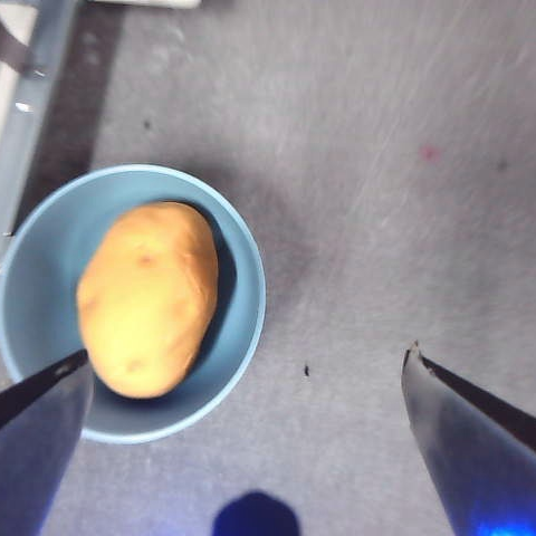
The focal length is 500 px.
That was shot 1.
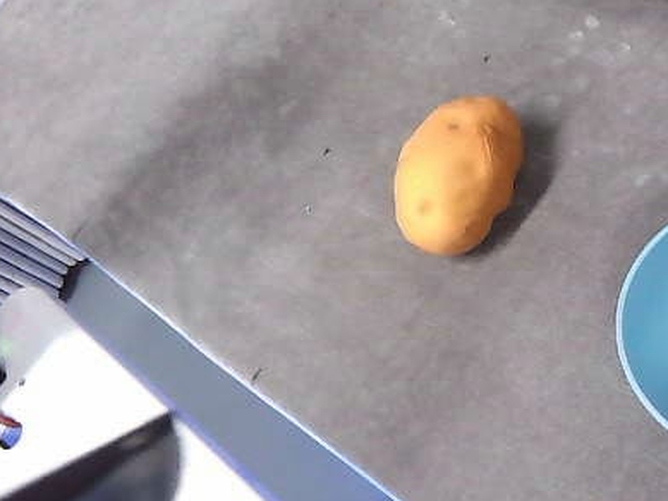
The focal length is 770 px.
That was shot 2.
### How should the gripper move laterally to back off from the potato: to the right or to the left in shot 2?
left

